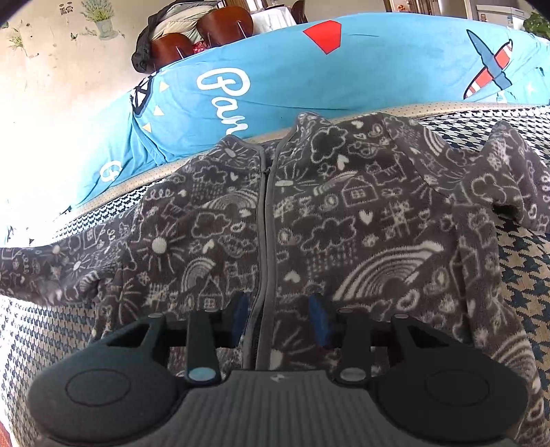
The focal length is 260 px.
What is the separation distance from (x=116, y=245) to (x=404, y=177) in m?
0.309

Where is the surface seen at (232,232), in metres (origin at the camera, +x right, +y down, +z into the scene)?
(-0.039, -0.005, 0.226)

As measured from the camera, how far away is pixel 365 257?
0.604 ft

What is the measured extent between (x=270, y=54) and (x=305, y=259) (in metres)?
0.321

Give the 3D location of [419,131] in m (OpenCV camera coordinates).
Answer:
(0.157, -0.118, 0.232)

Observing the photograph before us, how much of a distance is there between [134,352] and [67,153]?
623 mm

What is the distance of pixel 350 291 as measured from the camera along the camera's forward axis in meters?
0.169

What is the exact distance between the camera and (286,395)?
1.97 inches

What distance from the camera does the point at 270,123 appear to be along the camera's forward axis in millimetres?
371

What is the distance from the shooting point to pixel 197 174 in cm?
27.8

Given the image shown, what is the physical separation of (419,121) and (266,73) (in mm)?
239

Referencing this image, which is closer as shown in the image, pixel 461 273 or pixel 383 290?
pixel 461 273

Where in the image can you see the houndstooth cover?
[41, 347]

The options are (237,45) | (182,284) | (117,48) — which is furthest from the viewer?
(117,48)

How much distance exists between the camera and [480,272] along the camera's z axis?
0.114 metres

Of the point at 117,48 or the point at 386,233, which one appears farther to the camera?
the point at 117,48

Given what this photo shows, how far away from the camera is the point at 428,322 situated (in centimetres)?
12.4

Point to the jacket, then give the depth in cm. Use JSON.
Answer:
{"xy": [343, 220], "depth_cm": 20.2}

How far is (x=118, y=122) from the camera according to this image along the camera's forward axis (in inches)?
15.12
